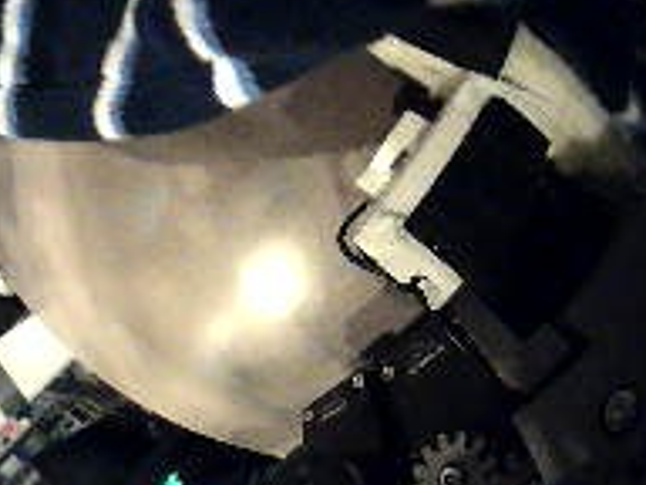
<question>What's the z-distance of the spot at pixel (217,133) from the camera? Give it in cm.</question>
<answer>6.7 cm</answer>
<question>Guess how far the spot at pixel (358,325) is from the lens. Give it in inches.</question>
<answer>3.4 in</answer>
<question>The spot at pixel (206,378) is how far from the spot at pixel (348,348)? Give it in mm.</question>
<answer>81 mm</answer>
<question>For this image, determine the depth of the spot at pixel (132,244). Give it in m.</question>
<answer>0.088 m</answer>
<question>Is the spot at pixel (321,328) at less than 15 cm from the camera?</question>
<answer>Yep</answer>
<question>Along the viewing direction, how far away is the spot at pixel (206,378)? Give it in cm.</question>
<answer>11.5 cm</answer>
